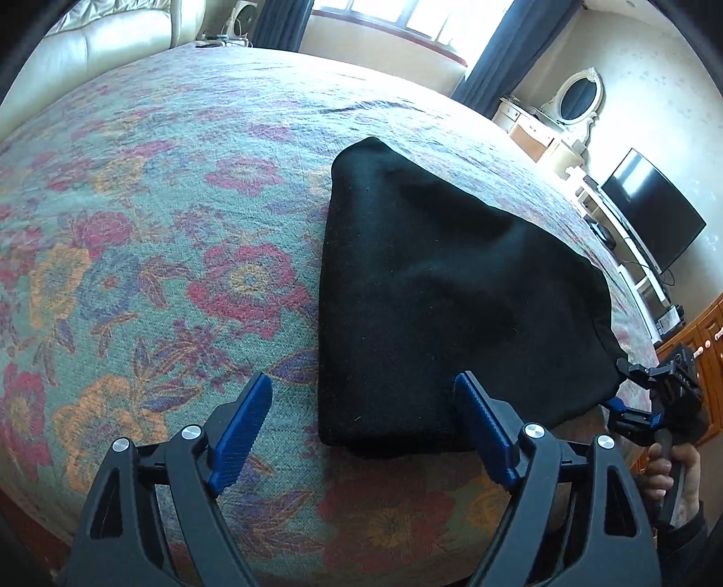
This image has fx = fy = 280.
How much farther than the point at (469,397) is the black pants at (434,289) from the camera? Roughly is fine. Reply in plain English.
The difference in camera distance, the black pants at (434,289) minus the point at (469,397), is 7 cm.
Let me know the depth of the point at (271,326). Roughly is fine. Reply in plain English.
Measured from the camera, the point at (271,326) is 15 cm away.
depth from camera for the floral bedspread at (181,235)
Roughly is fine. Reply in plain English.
In this image, the depth of the floral bedspread at (181,235) is roughly 16 cm.
